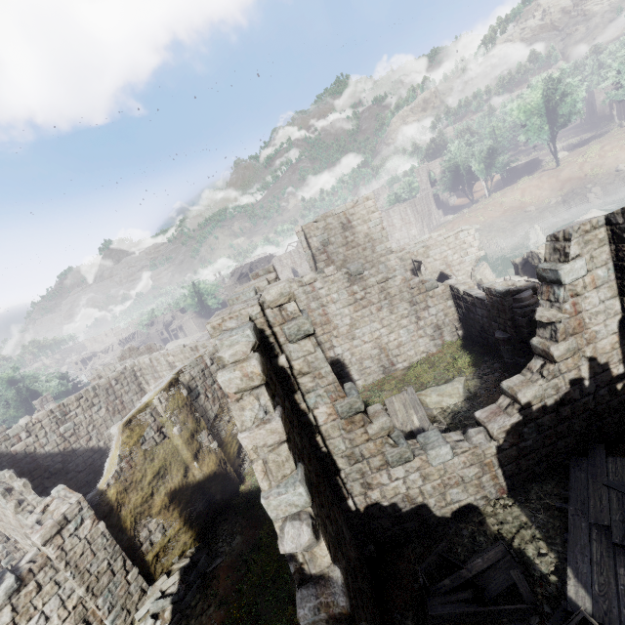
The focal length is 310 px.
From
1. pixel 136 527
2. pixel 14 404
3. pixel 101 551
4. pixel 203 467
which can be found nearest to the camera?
pixel 101 551

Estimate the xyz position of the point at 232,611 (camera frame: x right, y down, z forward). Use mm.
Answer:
(-2418, 9092, 9492)

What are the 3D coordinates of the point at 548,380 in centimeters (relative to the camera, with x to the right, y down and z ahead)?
(629, 181, 834)

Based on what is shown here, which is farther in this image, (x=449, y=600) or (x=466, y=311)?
(x=466, y=311)

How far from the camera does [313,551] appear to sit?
5086 millimetres

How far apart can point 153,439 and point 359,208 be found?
676 inches

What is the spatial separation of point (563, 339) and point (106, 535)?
1485cm

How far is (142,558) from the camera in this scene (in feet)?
36.3

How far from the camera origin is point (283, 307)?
742 centimetres

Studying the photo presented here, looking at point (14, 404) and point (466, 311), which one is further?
point (14, 404)

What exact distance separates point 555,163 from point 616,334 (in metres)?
53.7

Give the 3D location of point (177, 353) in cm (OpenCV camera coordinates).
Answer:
(-839, 251, 1938)

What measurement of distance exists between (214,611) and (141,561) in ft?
10.6

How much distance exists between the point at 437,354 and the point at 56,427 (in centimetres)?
2165

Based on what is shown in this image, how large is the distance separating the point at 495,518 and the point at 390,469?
126 inches

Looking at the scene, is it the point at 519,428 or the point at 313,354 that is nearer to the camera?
the point at 313,354

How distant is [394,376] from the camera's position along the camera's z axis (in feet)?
57.1

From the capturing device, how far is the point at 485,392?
42.9 ft

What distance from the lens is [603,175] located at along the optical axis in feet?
132

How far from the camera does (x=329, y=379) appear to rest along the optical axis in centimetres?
784

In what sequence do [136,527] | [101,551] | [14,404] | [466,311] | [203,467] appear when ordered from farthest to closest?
1. [14,404]
2. [466,311]
3. [203,467]
4. [136,527]
5. [101,551]

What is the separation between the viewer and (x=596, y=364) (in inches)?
331

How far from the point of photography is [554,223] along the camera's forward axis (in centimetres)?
3800
